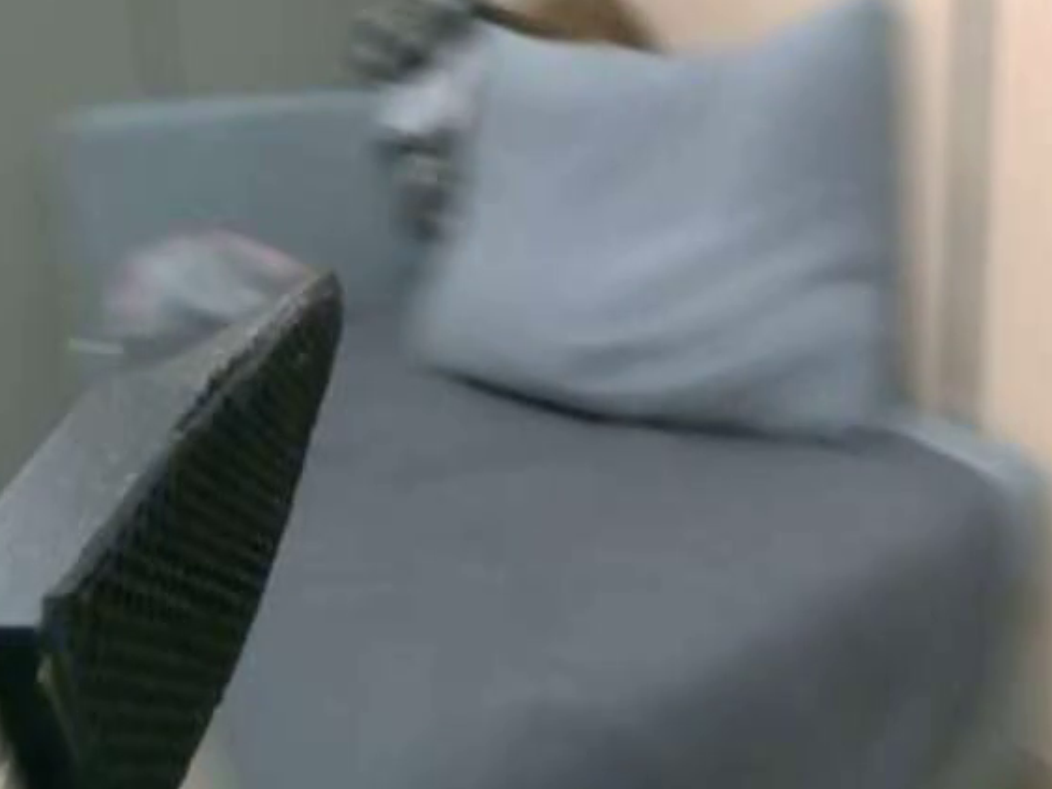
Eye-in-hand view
max dimension of the blue pillow: 57.6 cm
